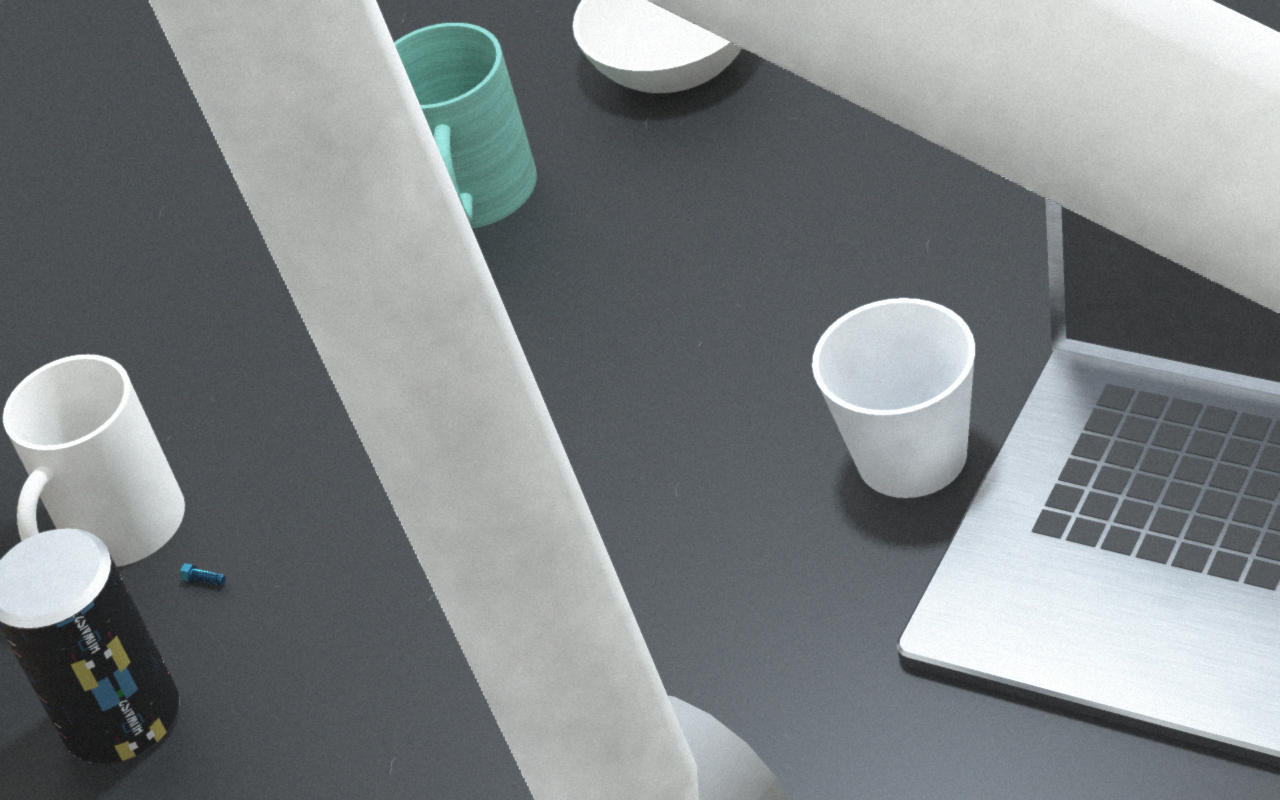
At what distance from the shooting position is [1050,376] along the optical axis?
1520 millimetres

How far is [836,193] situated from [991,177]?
93mm

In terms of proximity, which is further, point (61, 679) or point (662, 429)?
point (662, 429)

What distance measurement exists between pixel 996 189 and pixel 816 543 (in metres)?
0.288

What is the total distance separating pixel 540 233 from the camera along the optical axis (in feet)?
5.592

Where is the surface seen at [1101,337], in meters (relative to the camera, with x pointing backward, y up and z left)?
(-1.513, 0.034, -0.252)

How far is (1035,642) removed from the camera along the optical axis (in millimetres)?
1394

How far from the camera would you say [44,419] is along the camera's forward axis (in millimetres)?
1570

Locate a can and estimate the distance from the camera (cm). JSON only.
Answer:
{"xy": [85, 646], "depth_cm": 140.5}

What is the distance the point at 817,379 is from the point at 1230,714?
278mm

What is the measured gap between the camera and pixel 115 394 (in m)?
1.569

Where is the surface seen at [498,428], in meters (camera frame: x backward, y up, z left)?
(-1.027, -0.011, 0.052)

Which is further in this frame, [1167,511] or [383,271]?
[1167,511]

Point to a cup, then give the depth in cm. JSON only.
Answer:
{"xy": [897, 375], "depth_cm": 151.5}

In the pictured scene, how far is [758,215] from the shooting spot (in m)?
1.677

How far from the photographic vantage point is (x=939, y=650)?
140.3 centimetres

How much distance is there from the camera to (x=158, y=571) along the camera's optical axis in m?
1.566

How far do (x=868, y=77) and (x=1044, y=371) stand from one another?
76.4 cm

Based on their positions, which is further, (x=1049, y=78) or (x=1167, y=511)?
(x=1167, y=511)
